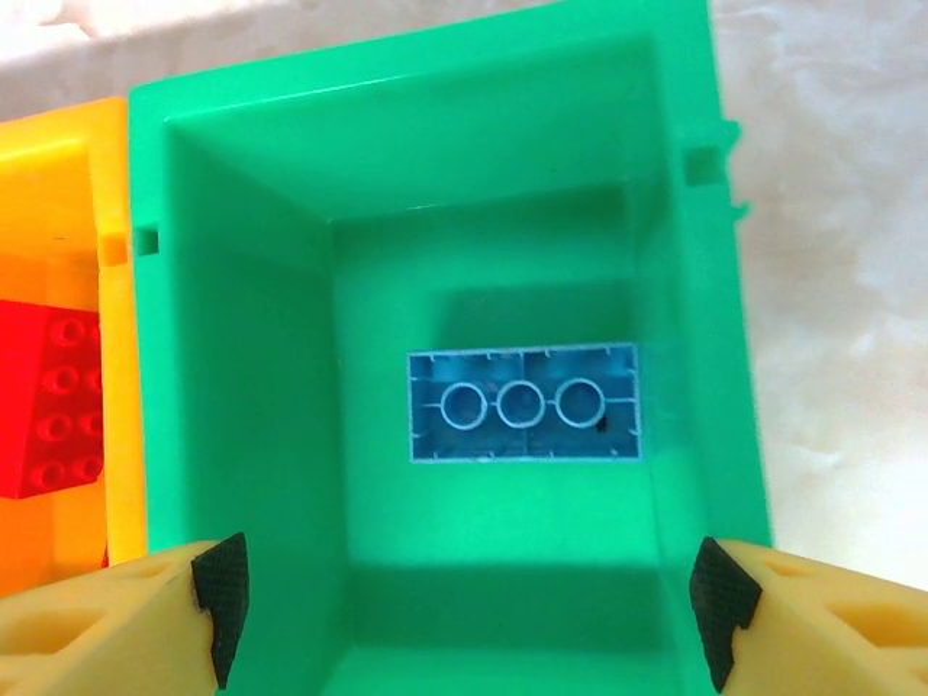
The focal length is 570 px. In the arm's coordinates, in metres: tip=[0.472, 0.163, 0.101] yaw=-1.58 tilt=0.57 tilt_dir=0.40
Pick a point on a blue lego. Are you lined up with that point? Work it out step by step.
Blue lego: pixel (556, 402)
Where the gripper would land: (534, 485)
Gap right in the image ≈ 0.010 m
Gap up in the image ≈ 0.026 m
Image right, in the arm's axes = (cos(yaw), sin(yaw)) = (cos(-1.58), sin(-1.58)) = (-0.009, -1.000)
Image up, in the arm's axes = (-sin(yaw), cos(yaw)) = (1.000, -0.009)
Move = gap right · image right + gap up · image up = 0.010 · (-0.009, -1.000) + 0.026 · (1.000, -0.009) = (0.026, -0.010) m
New position = tip + move = (0.472, 0.163) + (0.026, -0.010) = (0.498, 0.153) m
Length of the move = √(0.026² + (-0.010)²) = 0.028 m
Lined up (within 0.02 m)? 0.028 ≥ 0.02, so no
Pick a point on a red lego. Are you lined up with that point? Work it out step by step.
Red lego: pixel (50, 347)
Where the gripper would land: (534, 485)
Gap right in the image ≈ -0.155 m
Gap up in the image ≈ 0.045 m
Image right, in the arm's axes = (cos(yaw), sin(yaw)) = (cos(-1.58), sin(-1.58)) = (-0.009, -1.000)
Image up, in the arm's axes = (-sin(yaw), cos(yaw)) = (1.000, -0.009)
Move = gap right · image right + gap up · image up = -0.155 · (-0.009, -1.000) + 0.045 · (1.000, -0.009) = (0.046, 0.155) m
New position = tip + move = (0.472, 0.163) + (0.046, 0.155) = (0.518, 0.318) m
Length of the move = √(0.046² + 0.155²) = 0.162 m
Lined up (within 0.02 m)? 0.162 ≥ 0.02, so no
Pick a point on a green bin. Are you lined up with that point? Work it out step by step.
Green bin: pixel (498, 181)
Where the gripper would land: (534, 485)
Gap right in the image ≈ -0.008 m
Gap up in the image ≈ 0.092 m
Image right, in the arm's axes = (cos(yaw), sin(yaw)) = (cos(-1.58), sin(-1.58)) = (-0.009, -1.000)
Image up, in the arm's axes = (-sin(yaw), cos(yaw)) = (1.000, -0.009)
Move = gap right · image right + gap up · image up = -0.008 · (-0.009, -1.000) + 0.092 · (1.000, -0.009) = (0.092, 0.007) m
New position = tip + move = (0.472, 0.163) + (0.092, 0.007) = (0.564, 0.170) m
Length of the move = √(0.092² + 0.007²) = 0.092 m
Lined up (within 0.02 m)? 0.092 ≥ 0.02, so no
